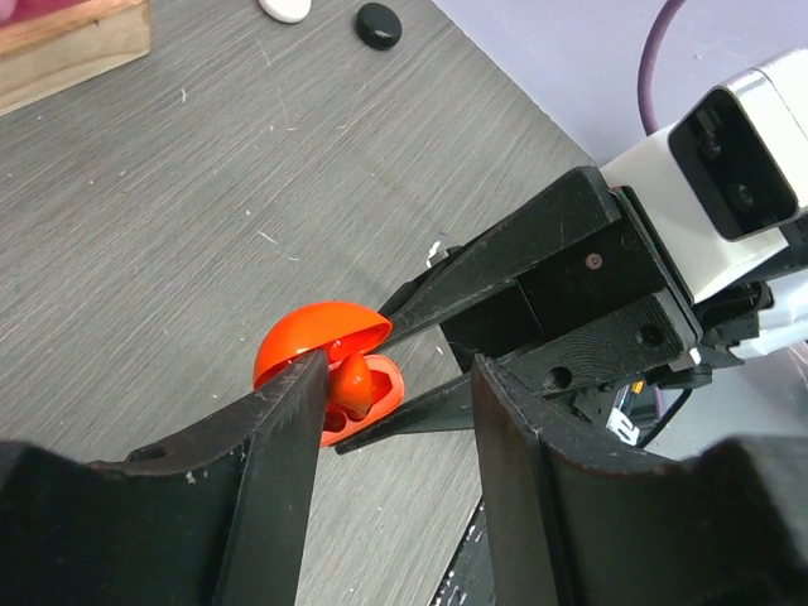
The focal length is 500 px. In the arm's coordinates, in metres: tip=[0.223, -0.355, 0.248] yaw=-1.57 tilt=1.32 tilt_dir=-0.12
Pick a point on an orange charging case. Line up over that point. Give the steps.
Orange charging case: at (344, 328)
Where the gripper would land: (376, 374)
Gap right in the picture ≈ -0.017 m
Gap up in the picture ≈ 0.008 m
Picture right, in the arm's axes = (cos(yaw), sin(yaw)) = (cos(-1.57), sin(-1.57)) = (0.001, -1.000)
Picture up, in the arm's axes = (-sin(yaw), cos(yaw)) = (1.000, 0.001)
Move = gap right × picture right + gap up × picture up = -0.017 × (0.001, -1.000) + 0.008 × (1.000, 0.001) = (0.008, 0.017) m
New position = tip + move = (0.223, -0.355) + (0.008, 0.017) = (0.231, -0.338) m
Length of the move = √(0.008² + 0.017²) = 0.019 m
Lined up before the move (within 0.02 m)? 0.019 < 0.02, so yes
